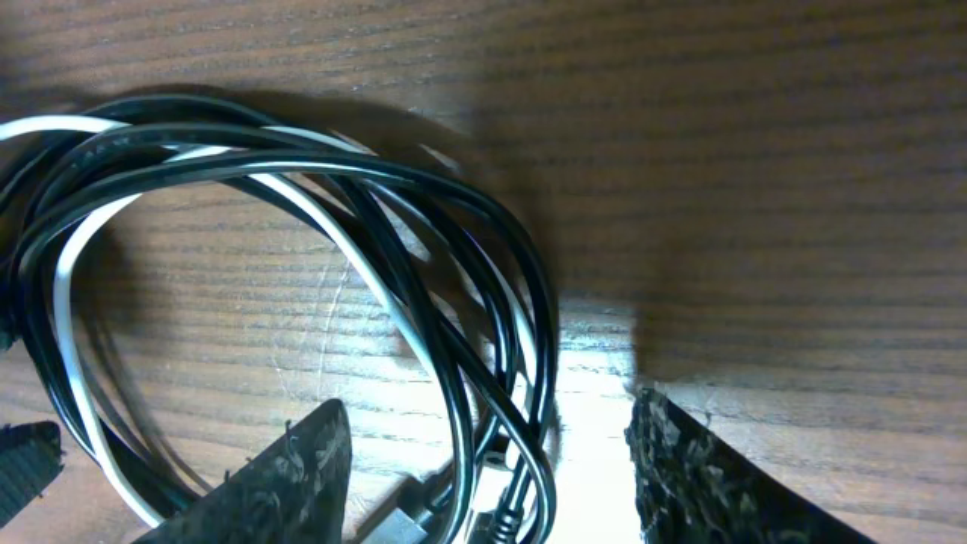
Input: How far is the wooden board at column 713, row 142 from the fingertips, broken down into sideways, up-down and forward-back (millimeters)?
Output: 41 to the right, 56 up, 16 forward
